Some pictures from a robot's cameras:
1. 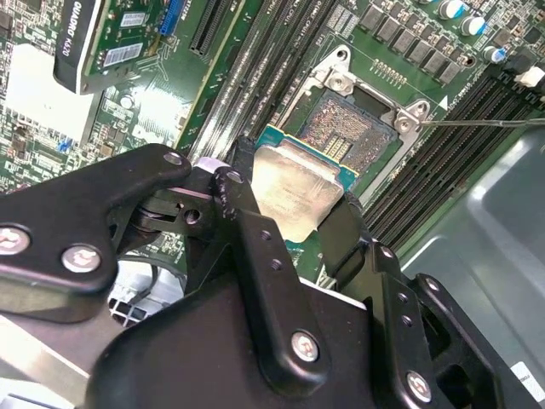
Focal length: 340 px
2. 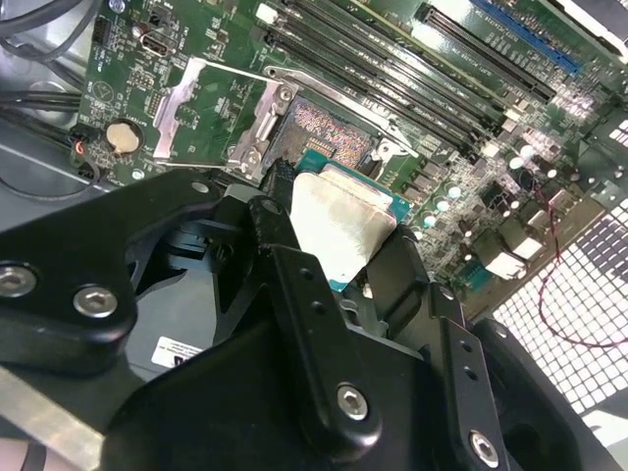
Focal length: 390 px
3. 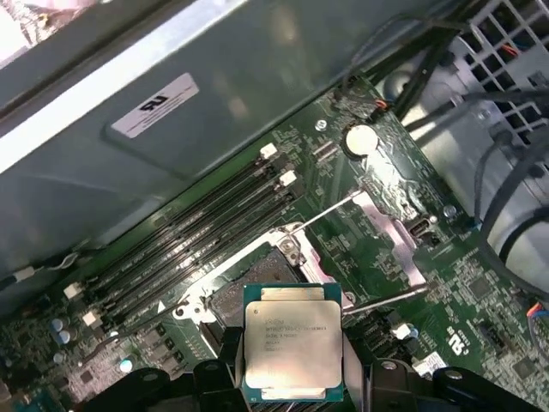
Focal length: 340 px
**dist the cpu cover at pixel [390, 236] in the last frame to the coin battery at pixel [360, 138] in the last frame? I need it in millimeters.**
About 66mm

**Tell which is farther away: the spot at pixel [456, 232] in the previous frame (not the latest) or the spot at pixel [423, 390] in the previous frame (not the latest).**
The spot at pixel [456, 232] in the previous frame (not the latest)

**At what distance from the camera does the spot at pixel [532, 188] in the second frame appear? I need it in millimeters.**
About 245mm

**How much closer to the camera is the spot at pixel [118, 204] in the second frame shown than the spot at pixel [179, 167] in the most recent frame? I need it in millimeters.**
101mm

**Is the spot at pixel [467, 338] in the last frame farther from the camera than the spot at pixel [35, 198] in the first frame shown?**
Yes

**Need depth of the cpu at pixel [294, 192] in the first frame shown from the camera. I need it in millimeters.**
About 148mm

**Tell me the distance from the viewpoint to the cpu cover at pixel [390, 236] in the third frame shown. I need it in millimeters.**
About 219mm

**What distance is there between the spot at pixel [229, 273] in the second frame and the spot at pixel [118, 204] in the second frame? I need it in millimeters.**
About 35mm

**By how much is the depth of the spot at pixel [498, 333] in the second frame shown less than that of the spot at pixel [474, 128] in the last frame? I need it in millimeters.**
127mm

